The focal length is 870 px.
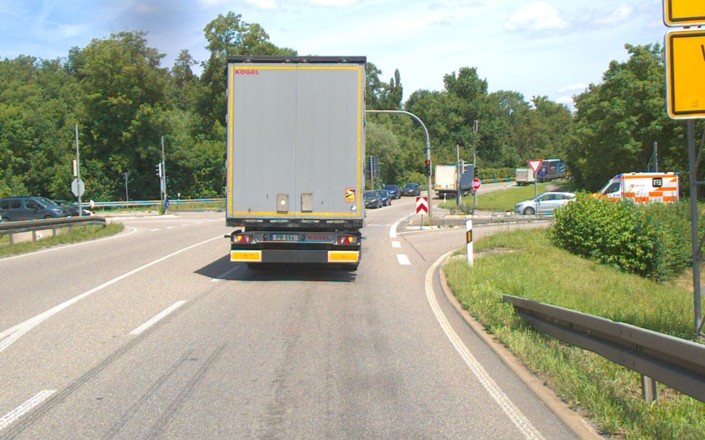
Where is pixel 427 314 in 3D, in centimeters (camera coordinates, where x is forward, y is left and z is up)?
(1169, -100, -120)

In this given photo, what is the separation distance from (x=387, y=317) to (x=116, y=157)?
65.6m

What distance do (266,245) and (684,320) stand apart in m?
8.56

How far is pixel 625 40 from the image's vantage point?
8.07m

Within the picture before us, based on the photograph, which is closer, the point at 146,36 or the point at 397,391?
the point at 397,391

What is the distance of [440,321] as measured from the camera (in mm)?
11032

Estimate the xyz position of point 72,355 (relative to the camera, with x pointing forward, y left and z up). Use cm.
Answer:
(859, 280, -128)

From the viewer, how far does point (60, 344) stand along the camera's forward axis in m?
9.17

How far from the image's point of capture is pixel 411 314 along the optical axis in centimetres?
1168

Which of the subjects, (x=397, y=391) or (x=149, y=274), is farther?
(x=149, y=274)

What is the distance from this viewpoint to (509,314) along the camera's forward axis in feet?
36.0

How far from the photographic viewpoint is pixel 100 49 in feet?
240

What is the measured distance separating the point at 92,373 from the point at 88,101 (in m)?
69.2

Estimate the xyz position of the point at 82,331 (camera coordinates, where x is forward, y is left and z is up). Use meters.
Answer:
(10.08, 3.16, -1.25)

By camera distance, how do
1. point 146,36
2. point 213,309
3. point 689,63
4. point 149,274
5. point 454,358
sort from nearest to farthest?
point 689,63
point 454,358
point 213,309
point 149,274
point 146,36

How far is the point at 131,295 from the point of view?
1379 cm

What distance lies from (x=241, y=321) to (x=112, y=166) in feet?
217

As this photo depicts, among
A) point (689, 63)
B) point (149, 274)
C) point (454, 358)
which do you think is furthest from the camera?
point (149, 274)

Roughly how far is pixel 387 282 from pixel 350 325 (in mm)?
5470

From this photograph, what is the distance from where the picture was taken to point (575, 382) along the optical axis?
276 inches

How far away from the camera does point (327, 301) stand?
515 inches

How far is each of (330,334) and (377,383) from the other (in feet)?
8.74

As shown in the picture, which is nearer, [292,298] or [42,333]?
[42,333]
